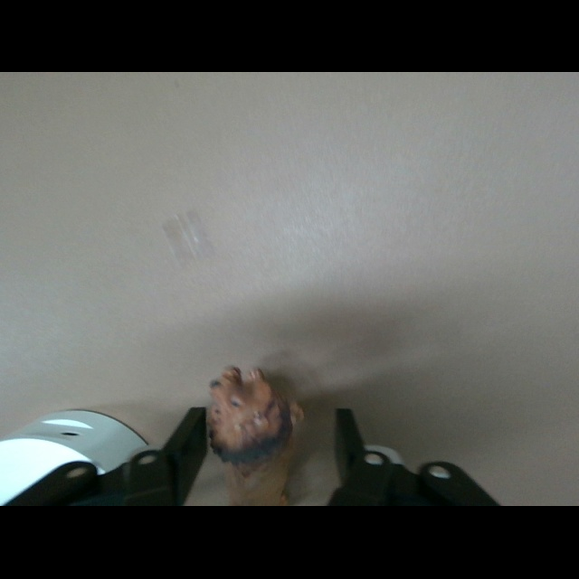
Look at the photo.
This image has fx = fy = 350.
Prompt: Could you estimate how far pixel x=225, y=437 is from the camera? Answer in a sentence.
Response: The depth is 0.134 m.

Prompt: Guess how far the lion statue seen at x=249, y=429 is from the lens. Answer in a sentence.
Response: The camera is 0.134 m from the lion statue seen at x=249, y=429.

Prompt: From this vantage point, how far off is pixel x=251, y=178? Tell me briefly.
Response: 0.195 m, roughly.

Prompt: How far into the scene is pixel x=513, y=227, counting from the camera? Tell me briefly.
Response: Roughly 0.186 m.

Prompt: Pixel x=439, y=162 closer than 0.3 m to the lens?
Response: Yes.

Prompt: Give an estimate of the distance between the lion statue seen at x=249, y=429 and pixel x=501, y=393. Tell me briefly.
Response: About 0.145 m apart.

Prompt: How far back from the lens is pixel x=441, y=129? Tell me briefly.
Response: Around 0.186 m.

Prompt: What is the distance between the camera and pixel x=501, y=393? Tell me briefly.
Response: Estimated at 0.193 m.

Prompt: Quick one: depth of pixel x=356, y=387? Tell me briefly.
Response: Maybe 0.199 m.

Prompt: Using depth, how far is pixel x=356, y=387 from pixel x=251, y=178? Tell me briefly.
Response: Just about 0.132 m.

